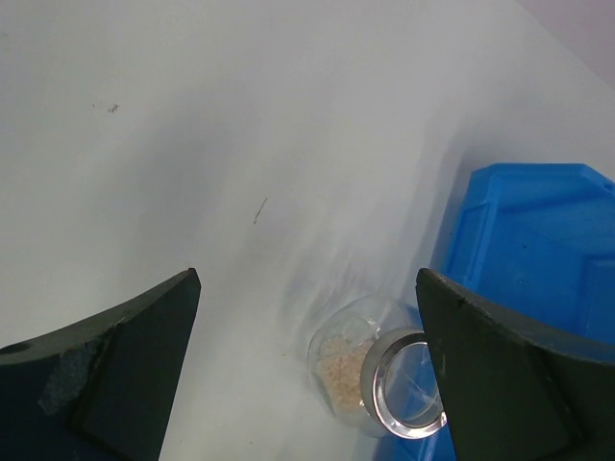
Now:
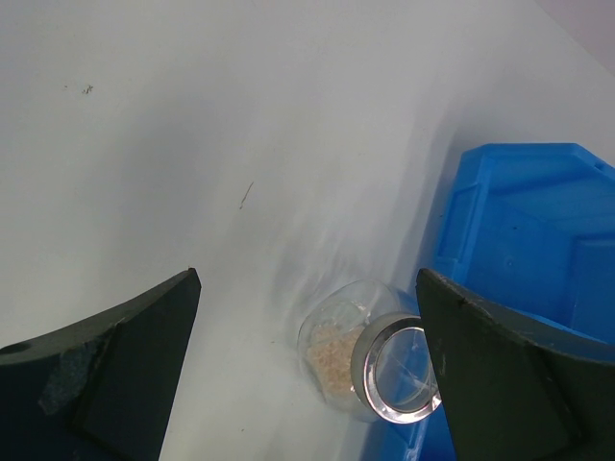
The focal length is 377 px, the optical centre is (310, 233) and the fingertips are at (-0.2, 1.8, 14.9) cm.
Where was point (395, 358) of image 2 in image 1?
[404, 373]
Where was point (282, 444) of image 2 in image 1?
[289, 457]
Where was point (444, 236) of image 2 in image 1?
[453, 253]
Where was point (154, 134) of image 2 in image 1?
[171, 151]
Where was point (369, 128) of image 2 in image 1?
[380, 146]
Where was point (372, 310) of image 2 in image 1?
[381, 325]
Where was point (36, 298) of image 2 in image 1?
[54, 304]
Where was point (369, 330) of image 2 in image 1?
[378, 345]
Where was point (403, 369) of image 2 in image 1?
[412, 384]
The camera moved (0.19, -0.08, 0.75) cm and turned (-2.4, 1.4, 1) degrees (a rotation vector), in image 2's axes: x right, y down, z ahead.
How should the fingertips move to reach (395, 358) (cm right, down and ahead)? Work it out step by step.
In image 1: (404, 373)
Lens distortion: small
Corrected for the turn = (404, 373) rotated by (2.4, -1.4, -1) degrees = (395, 353)
Disparity in y = 353 - 358 = -5 px, too small to triangulate
Estimated depth ≈ 24.1 cm
Right of the camera = (x - centre x) * depth / focal length = (395 - 310) * 24.1 / 377 = 5.4 cm
Down from the camera = (y - centre y) * depth / focal length = (358 - 233) * 24.1 / 377 = 8.0 cm
Offset = (right, down, depth) - fingertips = (5.4, 8.0, 24.1) - (-0.2, 1.8, 14.9) = (5.6, 6.2, 9.2) cm
Would closing now pinch that exact spot? no
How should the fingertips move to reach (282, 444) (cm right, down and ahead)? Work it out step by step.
In image 1: (289, 457)
Lens distortion: small
Corrected for the turn = (289, 457) rotated by (2.4, -1.4, -1) degrees = (284, 437)
Disparity in y = 437 - 444 = -7 px, too small to triangulate
Estimated depth ≈ 30.8 cm
Right of the camera ≈ -2.4 cm
Down from the camera ≈ 17.4 cm
Offset = (right, down, depth) - fingertips = (-2.4, 17.4, 30.8) - (-0.2, 1.8, 14.9) = (-2.2, 15.6, 15.9) cm
Would closing now pinch that exact spot? no
